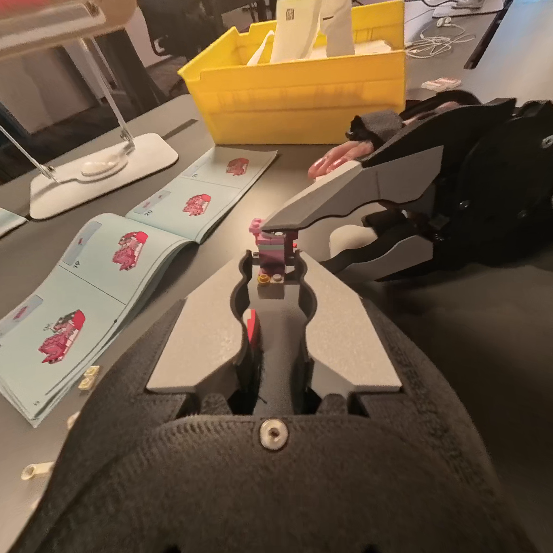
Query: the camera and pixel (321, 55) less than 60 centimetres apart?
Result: yes
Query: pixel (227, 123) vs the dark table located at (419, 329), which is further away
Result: pixel (227, 123)
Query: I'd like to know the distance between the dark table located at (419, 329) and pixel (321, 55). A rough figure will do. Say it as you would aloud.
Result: forty-three centimetres
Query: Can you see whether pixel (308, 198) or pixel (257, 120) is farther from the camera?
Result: pixel (257, 120)
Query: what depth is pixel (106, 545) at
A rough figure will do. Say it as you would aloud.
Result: four centimetres
